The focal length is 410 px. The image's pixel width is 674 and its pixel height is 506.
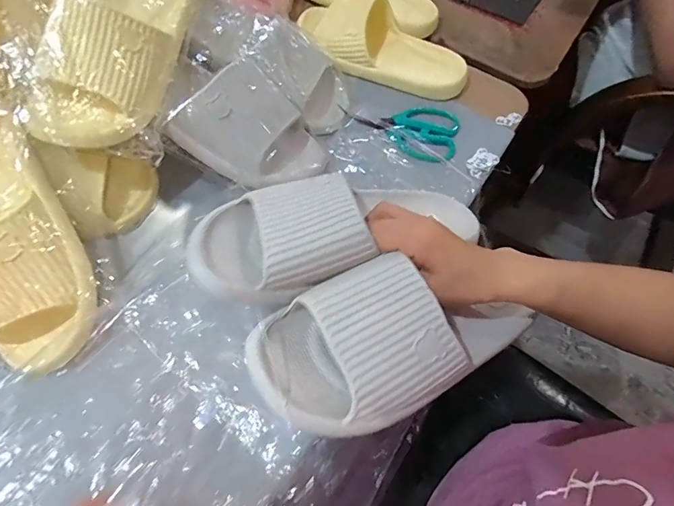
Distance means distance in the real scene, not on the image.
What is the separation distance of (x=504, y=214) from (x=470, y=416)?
937 mm

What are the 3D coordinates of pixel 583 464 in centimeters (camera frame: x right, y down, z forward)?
(15.6, 13.4, 26.1)

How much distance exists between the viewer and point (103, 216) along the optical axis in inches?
17.04

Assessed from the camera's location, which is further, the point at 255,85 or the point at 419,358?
the point at 255,85

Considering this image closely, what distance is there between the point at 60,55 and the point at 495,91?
52.2 centimetres

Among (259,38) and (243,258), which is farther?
(259,38)

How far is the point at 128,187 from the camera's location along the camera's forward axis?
455 mm

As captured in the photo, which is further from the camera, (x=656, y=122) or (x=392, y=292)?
(x=656, y=122)

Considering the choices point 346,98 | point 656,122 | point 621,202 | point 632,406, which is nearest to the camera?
point 346,98

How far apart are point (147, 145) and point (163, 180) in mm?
115

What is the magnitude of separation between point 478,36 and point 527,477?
58.2 centimetres

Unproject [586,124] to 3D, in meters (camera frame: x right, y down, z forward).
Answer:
(0.509, -0.261, 0.839)

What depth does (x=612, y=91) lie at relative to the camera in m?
0.765

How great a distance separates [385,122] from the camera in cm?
52.5

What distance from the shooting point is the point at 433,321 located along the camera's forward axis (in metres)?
0.296

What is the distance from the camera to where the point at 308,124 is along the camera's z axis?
499mm

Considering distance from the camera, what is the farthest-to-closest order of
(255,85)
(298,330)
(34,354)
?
(255,85), (34,354), (298,330)

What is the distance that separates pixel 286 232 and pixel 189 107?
20.3cm

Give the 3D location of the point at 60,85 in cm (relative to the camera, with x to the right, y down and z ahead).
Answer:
(-25.1, -15.2, 37.5)

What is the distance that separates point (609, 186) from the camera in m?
0.851

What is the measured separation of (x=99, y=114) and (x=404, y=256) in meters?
0.310

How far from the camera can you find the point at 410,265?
1.020 feet

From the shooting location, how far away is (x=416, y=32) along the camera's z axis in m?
0.601
